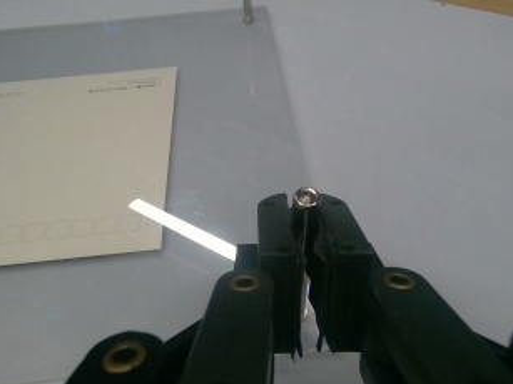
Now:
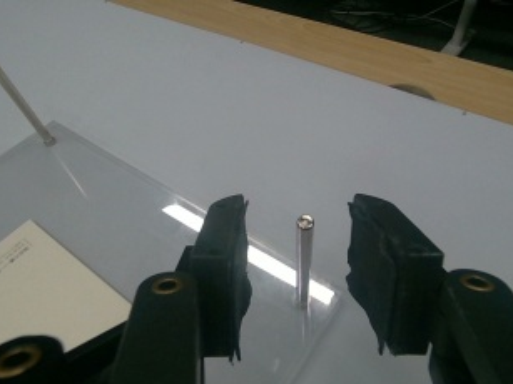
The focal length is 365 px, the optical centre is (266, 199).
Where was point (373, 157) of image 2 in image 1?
[367, 37]
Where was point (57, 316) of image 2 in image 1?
[76, 161]
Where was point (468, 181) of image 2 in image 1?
[454, 50]
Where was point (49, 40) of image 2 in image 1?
out of view
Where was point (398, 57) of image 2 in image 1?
out of view
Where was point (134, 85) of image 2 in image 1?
out of view
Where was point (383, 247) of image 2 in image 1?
on the gripper
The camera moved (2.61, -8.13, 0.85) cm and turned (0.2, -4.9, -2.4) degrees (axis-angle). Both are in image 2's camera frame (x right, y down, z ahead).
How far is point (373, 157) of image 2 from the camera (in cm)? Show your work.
Same point in image 1: (367, 37)
Lens distortion: small
Without the rotation = (367, 37) rotated by (-0.2, 4.9, 2.4) degrees = (408, 39)
Parallax in y = 39 - 157 = -118 px
Pixels from centre = 39 - 199 = -160 px
Depth = (focal length * move down - pixels from centre * move ahead) / parallax = (365 * (-8.13) - (-160) * 0.85) / (-118) = (-2967.45 - (-136)) / (-118) = -2831.45 / (-118) = 24.0 cm
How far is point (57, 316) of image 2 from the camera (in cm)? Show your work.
Same point in image 1: (76, 161)
Lens distortion: small
Without the rotation = (76, 161) rotated by (-0.2, 4.9, 2.4) degrees = (116, 157)
Parallax in y = 157 - 316 = -159 px
Pixels from centre = 157 - 199 = -42 px
Depth = (focal length * move down - pixels from centre * move ahead) / parallax = (365 * (-8.13) - (-42) * 0.85) / (-159) = (-2967.45 - (-35.7)) / (-159) = -2931.75 / (-159) = 18.4 cm
